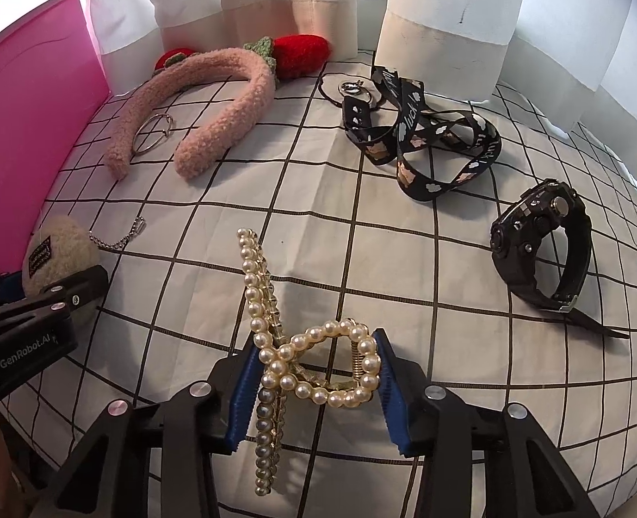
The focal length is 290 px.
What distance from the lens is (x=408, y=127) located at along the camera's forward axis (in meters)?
0.160

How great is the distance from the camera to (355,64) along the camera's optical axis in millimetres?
234

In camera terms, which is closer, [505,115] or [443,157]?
[443,157]

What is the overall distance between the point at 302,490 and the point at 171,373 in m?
0.084

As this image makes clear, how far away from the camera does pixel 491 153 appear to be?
169 millimetres

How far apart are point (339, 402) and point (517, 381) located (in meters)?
0.101

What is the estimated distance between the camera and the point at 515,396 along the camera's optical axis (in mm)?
108

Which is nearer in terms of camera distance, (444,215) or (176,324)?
(176,324)

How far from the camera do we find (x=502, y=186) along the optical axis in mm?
165

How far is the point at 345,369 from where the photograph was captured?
12.0 cm

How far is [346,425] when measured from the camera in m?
0.109

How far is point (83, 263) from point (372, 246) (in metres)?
0.163

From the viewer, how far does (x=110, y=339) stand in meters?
0.127

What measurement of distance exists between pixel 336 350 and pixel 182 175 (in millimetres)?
143

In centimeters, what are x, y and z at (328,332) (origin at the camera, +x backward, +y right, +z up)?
(-9.5, 0.3, -2.5)

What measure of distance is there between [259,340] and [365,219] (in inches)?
3.57

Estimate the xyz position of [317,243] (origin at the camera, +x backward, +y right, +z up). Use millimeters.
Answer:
(-147, -1, 8)

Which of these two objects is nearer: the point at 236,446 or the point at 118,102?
the point at 236,446

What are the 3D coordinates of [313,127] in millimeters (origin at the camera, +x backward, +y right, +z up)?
(-190, -3, 94)

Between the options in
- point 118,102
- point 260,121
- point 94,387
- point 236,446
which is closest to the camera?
point 236,446

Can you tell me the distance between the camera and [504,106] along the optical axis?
21.3cm

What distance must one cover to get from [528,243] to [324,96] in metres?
0.180

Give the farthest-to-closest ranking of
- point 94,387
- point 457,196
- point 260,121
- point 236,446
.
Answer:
point 260,121
point 457,196
point 94,387
point 236,446
